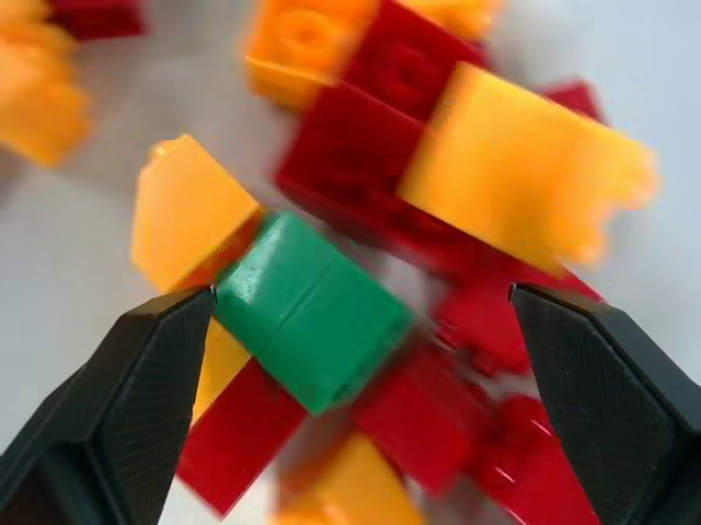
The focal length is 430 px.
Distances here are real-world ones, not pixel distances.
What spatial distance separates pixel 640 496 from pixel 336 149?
0.287ft

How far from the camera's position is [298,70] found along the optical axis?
104mm

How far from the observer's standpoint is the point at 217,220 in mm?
100

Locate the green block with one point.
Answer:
(312,312)

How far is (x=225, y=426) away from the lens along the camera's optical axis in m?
0.101

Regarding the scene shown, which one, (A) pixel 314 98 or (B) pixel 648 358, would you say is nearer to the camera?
(B) pixel 648 358

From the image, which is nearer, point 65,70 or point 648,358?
point 648,358

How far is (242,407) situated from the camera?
103mm

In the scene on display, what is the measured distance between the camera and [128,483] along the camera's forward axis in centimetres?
6.2

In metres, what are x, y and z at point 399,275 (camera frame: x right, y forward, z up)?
(0.016, 0.124, -0.004)

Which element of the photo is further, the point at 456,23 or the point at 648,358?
the point at 456,23

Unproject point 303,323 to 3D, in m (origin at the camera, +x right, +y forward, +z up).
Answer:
(-0.009, 0.098, -0.014)

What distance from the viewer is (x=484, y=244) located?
0.348 feet

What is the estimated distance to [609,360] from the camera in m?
0.067

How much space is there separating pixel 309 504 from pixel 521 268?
75mm

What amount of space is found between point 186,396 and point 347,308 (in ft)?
0.126

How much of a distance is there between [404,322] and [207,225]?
51 mm

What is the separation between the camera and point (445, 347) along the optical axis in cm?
11.1
